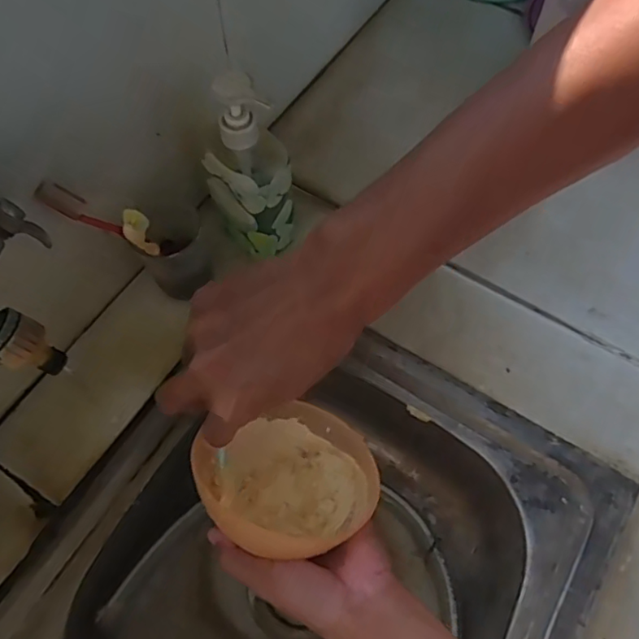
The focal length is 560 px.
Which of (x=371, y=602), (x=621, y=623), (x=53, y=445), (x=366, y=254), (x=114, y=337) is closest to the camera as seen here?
(x=366, y=254)

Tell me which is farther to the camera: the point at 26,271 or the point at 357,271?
the point at 26,271

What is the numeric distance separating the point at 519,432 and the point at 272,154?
1.088 feet

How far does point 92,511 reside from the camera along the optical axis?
485 mm

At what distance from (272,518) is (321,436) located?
0.07m

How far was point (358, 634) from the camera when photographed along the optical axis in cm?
34.2

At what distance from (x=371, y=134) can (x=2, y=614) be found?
58.3 cm

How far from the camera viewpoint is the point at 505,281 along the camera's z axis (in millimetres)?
569

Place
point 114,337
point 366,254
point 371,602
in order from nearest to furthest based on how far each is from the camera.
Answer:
point 366,254, point 371,602, point 114,337

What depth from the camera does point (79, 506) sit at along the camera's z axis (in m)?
0.48

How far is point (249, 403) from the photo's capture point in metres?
0.29

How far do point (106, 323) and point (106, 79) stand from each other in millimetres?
226

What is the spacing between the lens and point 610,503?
0.48m

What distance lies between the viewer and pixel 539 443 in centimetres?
50.4

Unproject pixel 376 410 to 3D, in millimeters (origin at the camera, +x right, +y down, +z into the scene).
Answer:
(55, 89, 553)

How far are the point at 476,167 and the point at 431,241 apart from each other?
39 mm

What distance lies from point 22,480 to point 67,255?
0.21 m

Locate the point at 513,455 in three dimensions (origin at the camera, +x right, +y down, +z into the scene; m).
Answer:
(0.174, 0.122, 0.505)

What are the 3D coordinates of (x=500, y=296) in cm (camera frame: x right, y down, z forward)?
(18.1, -2.3, 56.5)

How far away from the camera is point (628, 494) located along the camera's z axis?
18.97 inches

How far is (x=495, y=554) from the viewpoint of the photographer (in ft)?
1.70

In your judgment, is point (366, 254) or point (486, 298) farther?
point (486, 298)

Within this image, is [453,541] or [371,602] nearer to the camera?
[371,602]
